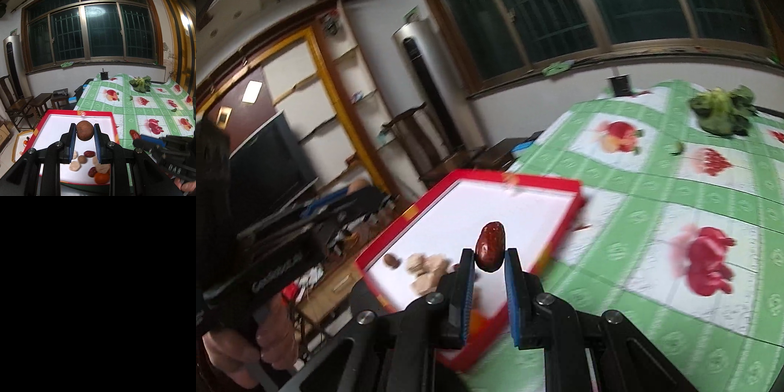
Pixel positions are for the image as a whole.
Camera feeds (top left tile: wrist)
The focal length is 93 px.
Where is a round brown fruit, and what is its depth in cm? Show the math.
Location: (85, 130)
Endpoints: (84, 120), (86, 141)
Size in the image = √((86 − 84)² + (141 − 120)²) = 21 px
Physical size ≈ 2.6 cm
Depth = focal length × physical size ÷ size in the image = 93 × 2.6 ÷ 21 = 11.5 cm
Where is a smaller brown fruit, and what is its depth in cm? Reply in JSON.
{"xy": [82, 159], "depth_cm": 19.9}
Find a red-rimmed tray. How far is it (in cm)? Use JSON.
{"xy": [95, 114], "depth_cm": 35.3}
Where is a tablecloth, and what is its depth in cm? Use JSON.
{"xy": [154, 108], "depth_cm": 36.8}
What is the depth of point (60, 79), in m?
1.597
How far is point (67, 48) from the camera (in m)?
1.529
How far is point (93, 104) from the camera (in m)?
0.431
